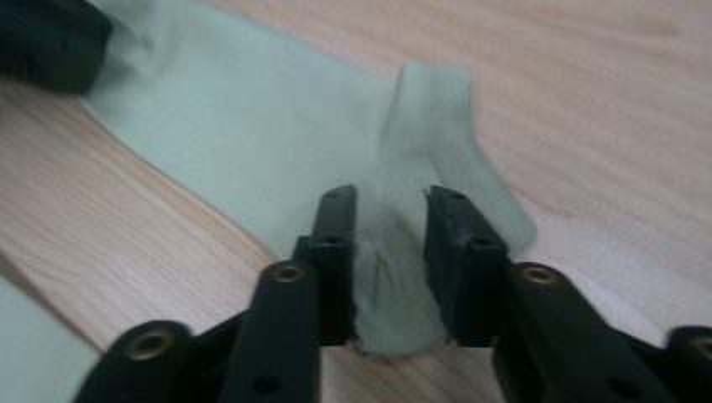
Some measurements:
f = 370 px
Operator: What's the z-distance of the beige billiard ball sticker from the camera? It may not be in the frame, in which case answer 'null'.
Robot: null
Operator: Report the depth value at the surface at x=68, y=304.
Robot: 12.1 cm.
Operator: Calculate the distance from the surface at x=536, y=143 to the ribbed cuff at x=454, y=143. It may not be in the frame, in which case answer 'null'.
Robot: 4.0 cm.
